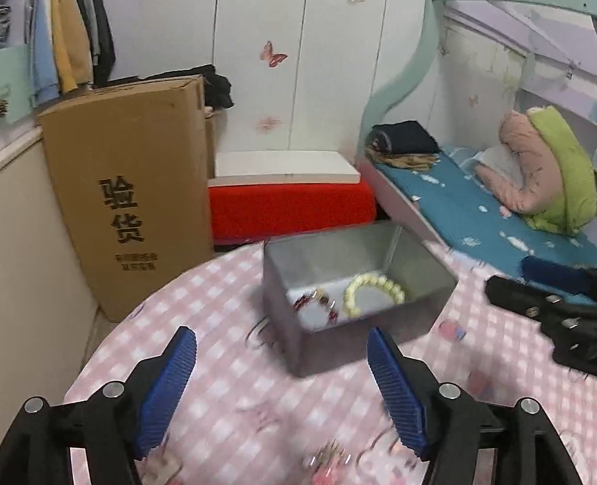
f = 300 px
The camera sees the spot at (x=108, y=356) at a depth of 20.6 cm.
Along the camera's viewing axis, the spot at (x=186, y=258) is 91.3 cm out.
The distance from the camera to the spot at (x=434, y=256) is 24.9 cm.
